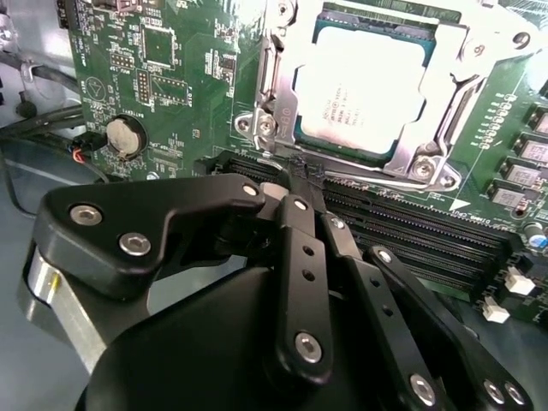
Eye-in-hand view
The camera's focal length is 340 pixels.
1. I'd like the distance from the camera to the point at 38,241. Measure in metres.
0.069 meters
2. For this image, determine the depth of the point at 98,14. Measure in metres.
0.155 meters
3. Distance, the coin battery at 128,135 to the cpu cover at 280,64? Measure in metres.
0.092 meters
4. If I drew a straight line from the point at 160,84 to the point at 38,241, how long would it be? Measure in metres.
0.115 meters
